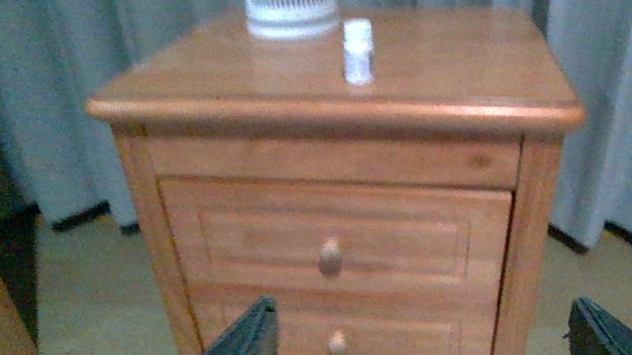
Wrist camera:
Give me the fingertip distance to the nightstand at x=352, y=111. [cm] I'd put it at 41.6 cm.
